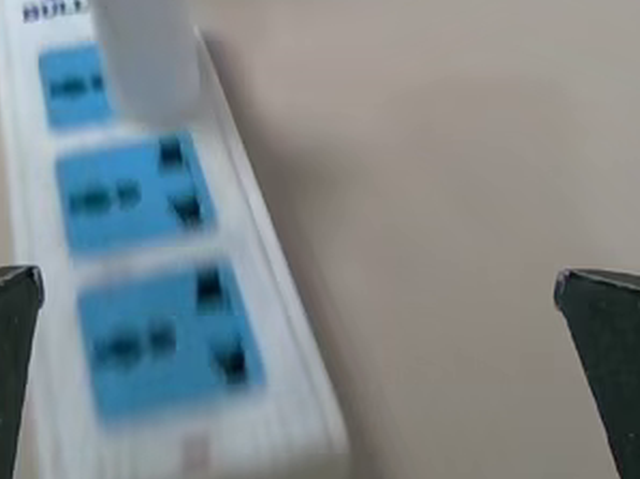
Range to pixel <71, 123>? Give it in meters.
approximately 0.208 meters

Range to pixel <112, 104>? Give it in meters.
approximately 0.209 meters

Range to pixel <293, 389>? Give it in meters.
approximately 0.171 meters

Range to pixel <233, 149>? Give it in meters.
approximately 0.211 meters

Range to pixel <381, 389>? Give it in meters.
approximately 0.203 meters

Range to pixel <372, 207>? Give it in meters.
approximately 0.238 meters

